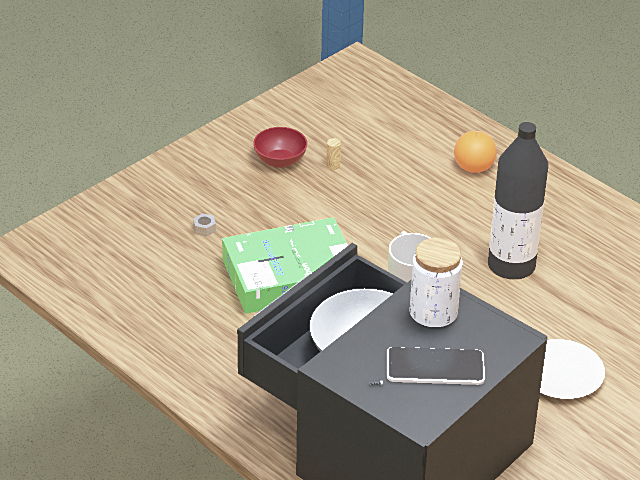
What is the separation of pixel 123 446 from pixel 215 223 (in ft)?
3.138

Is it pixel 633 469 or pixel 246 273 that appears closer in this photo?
pixel 633 469

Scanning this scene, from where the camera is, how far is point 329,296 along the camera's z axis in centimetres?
298.0

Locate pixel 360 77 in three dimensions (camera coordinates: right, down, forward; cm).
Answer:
(8.4, -33.7, 375.1)

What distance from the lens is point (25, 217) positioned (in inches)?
186.60

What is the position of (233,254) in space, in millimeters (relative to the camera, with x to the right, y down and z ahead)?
(-155, 26, 3233)

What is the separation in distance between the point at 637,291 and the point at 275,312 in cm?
74.5

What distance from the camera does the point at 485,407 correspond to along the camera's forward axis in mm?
2738

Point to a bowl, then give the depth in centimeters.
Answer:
(280,146), 355.2 centimeters

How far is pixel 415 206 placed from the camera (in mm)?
3430

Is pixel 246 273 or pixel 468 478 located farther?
pixel 246 273

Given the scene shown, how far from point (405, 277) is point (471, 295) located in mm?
308

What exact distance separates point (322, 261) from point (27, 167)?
1.874 meters

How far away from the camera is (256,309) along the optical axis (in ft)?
10.470

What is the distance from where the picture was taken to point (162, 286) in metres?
3.242

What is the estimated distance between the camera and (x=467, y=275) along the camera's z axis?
3.281 meters

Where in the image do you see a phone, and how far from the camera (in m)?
[435,365], 2.750 m

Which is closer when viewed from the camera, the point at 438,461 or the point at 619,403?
the point at 438,461

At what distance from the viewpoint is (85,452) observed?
4105mm
